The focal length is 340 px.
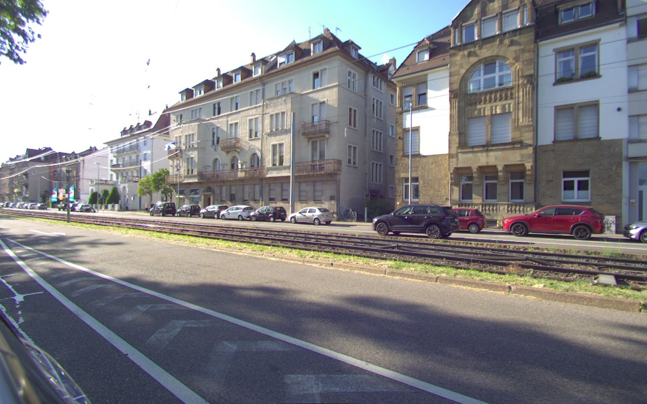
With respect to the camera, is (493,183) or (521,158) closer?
(521,158)

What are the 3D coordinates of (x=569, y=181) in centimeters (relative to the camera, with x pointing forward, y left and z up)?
(2514, -1878, 140)

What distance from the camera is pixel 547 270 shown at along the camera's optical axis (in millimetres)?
8141

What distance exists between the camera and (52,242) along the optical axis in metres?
12.8

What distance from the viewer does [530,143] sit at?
20893 millimetres

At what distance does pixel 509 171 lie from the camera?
22396mm

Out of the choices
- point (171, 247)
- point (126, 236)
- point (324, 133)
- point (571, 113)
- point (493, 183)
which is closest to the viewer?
point (171, 247)

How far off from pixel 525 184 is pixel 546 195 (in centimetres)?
132

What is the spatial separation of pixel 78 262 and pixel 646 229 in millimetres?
21754

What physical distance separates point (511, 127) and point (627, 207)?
7532 mm

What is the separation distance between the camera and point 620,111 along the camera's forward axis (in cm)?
1903

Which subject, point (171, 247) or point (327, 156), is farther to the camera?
point (327, 156)

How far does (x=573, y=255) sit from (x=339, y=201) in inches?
882

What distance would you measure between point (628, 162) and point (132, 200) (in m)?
72.5

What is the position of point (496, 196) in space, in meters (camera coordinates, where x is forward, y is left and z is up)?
(23.42, -12.41, 0.33)

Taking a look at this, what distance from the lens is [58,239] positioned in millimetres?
13863

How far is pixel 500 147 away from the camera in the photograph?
21.9m

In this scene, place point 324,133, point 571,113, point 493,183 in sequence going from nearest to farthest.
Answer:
point 571,113, point 493,183, point 324,133

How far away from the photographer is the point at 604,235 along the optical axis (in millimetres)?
18312

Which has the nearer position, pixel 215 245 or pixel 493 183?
pixel 215 245

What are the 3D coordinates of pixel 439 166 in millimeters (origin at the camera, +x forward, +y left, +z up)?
(25413, -9146, 2528)

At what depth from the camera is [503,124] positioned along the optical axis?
22.2 m

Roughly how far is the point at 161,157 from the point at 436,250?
71.1m
